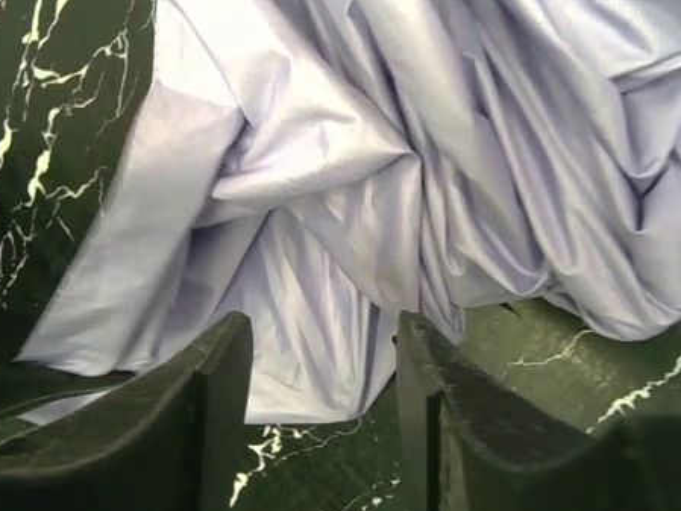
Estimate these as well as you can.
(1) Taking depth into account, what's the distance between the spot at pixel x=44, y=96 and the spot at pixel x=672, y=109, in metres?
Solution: 0.314
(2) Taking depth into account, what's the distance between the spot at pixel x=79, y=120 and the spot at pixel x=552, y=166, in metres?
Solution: 0.266
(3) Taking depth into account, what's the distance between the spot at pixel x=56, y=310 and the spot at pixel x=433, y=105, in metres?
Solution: 0.125
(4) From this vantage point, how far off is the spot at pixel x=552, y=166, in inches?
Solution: 5.8
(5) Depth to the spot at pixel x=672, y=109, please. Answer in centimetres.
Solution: 13.3
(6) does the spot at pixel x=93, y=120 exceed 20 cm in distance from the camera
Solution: Yes.
